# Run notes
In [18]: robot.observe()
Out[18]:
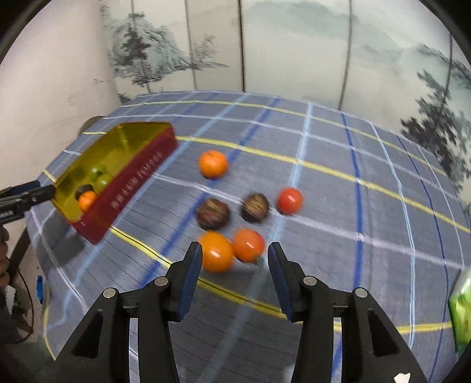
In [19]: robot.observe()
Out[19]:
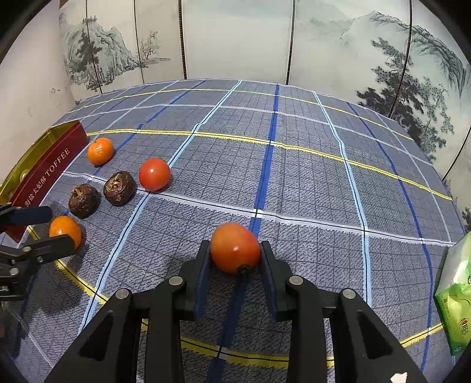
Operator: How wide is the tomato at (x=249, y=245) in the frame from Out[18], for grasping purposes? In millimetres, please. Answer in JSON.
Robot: {"estimate_mm": 32}
